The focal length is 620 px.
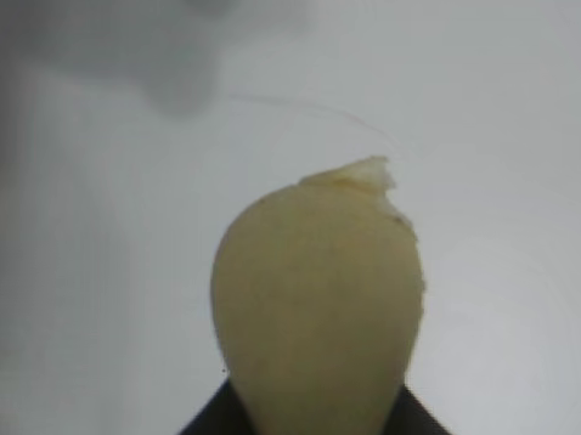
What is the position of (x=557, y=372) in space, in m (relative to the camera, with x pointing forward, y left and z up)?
(0.337, -0.144, -0.084)

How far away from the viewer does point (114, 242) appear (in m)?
0.33

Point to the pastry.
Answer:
(316,331)

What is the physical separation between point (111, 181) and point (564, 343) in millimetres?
257

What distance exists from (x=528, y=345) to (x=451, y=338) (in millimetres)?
41

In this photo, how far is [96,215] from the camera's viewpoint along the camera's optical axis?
13.05 inches

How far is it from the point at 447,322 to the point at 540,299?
2.02 inches

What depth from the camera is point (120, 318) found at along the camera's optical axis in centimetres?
33.4

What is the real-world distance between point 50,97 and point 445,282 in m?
0.23

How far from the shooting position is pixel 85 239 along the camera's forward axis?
0.33m

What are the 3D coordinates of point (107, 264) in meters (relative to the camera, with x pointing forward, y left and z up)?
(0.332, 0.096, -0.025)

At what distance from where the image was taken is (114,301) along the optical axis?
1.095 feet

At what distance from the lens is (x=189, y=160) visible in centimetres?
33.1

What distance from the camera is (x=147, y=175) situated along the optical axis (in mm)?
331

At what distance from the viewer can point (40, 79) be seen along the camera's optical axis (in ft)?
1.08
